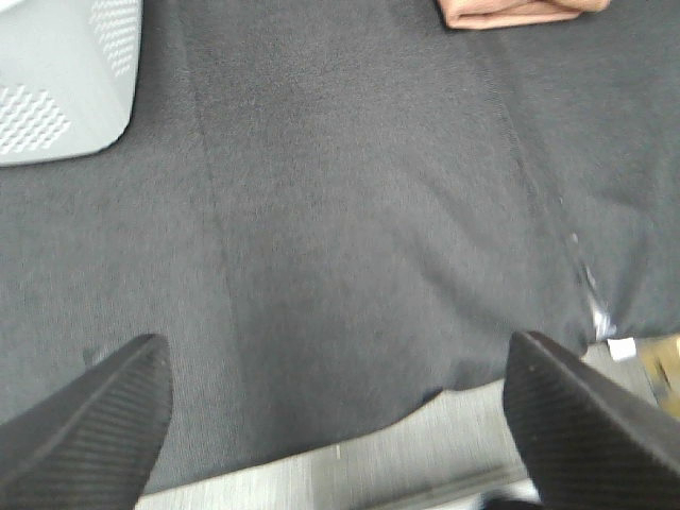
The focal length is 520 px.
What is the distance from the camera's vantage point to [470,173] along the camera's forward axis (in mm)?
478

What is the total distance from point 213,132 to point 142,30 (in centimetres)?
12.9

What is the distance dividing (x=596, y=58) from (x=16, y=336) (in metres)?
0.583

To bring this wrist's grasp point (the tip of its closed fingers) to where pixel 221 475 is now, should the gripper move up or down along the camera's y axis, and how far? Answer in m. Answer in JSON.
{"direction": "down", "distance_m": 0.136}

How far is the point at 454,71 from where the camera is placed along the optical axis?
1.703 feet

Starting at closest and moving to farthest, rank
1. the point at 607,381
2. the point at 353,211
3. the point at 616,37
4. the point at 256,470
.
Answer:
the point at 607,381, the point at 256,470, the point at 353,211, the point at 616,37

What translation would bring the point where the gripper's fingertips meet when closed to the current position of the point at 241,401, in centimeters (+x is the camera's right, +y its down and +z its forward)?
(-7.0, 9.1, 26.1)

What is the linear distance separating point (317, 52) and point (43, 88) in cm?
24.8

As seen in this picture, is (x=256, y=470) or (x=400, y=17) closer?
(x=256, y=470)

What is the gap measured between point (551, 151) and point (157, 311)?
0.377 meters

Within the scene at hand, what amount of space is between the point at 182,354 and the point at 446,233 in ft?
0.775

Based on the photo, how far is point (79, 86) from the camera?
369 mm

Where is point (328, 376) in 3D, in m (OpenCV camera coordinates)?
(-0.007, 0.109, 0.395)

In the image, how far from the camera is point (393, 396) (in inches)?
15.52

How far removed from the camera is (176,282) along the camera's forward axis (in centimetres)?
41.1

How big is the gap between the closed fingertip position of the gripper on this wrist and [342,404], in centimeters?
28.4

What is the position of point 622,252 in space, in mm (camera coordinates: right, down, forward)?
(248, 18, 462)

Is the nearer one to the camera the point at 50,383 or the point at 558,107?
the point at 50,383

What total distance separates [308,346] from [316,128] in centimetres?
19.9

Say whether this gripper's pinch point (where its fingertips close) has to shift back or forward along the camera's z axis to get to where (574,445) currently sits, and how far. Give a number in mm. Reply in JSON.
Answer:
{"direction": "back", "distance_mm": 29}

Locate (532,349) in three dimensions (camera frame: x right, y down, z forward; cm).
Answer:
(3.9, 2.4, 10.7)

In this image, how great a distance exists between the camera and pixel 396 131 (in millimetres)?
487

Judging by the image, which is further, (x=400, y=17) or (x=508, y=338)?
(x=400, y=17)

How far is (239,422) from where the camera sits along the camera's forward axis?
0.376 m

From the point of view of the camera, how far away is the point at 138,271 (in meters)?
0.412

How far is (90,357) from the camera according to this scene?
38.3 centimetres

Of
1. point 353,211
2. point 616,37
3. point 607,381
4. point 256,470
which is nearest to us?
point 607,381
